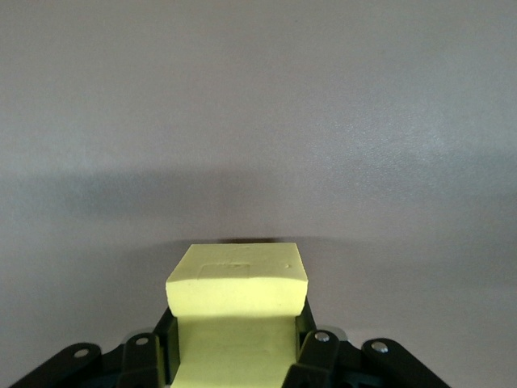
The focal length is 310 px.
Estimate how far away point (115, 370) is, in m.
0.104
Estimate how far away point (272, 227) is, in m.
0.209
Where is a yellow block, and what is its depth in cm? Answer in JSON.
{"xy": [236, 295], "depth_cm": 13.0}
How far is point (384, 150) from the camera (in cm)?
20.4
